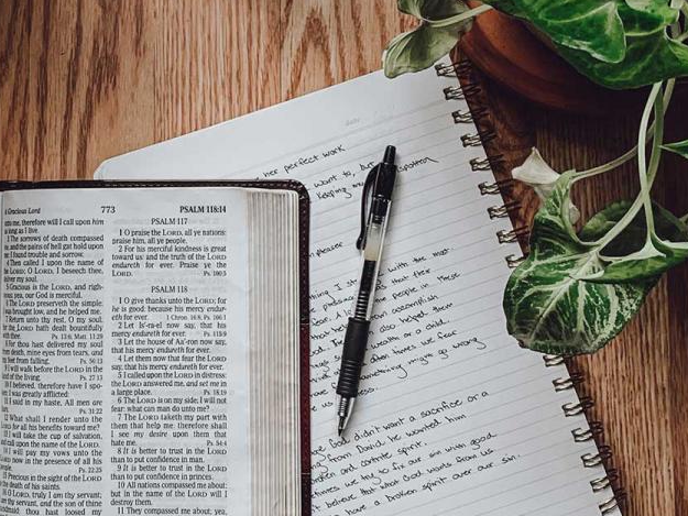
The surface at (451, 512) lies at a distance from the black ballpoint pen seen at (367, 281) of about 12.0 cm.
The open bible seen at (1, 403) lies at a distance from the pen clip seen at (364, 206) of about 20.1 cm.
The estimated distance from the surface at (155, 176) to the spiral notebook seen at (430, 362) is 16.3 cm.
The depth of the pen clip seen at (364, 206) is 69.3 cm.
